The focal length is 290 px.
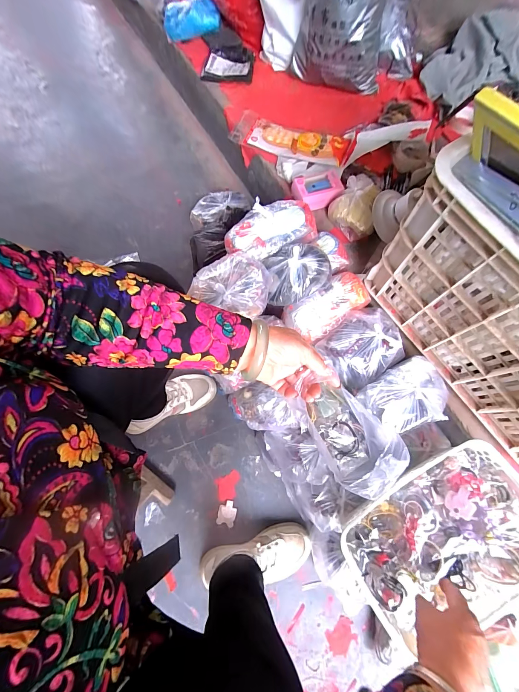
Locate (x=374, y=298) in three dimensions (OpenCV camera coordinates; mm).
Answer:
(251, -105, 626)

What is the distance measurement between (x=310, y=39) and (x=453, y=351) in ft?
2.838

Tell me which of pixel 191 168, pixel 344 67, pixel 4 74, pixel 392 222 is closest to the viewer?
pixel 392 222

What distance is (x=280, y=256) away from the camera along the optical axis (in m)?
0.585

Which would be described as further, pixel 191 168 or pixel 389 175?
pixel 191 168

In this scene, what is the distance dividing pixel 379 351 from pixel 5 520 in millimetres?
548

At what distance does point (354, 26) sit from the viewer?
26.62 inches

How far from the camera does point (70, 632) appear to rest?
16.9 centimetres

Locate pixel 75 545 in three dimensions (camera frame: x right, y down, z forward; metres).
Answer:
(-0.126, 0.137, 0.197)

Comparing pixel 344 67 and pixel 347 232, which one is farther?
pixel 344 67

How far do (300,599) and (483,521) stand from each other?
0.431 meters

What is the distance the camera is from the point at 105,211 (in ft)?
3.111

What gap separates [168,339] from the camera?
0.302 metres

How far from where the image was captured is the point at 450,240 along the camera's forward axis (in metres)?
0.400

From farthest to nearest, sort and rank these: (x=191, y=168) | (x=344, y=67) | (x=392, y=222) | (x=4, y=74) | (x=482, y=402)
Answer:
1. (x=4, y=74)
2. (x=191, y=168)
3. (x=344, y=67)
4. (x=392, y=222)
5. (x=482, y=402)

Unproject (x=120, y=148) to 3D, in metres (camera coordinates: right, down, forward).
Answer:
(-0.547, -0.775, 1.128)

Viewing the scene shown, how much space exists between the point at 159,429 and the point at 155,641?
463 millimetres

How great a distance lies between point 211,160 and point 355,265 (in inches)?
30.47

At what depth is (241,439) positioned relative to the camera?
72.4 cm

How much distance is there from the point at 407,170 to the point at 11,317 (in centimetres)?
90.7

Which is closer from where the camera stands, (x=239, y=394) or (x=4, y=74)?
(x=239, y=394)

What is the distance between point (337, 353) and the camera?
56.4 centimetres

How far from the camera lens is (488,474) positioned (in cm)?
47.4
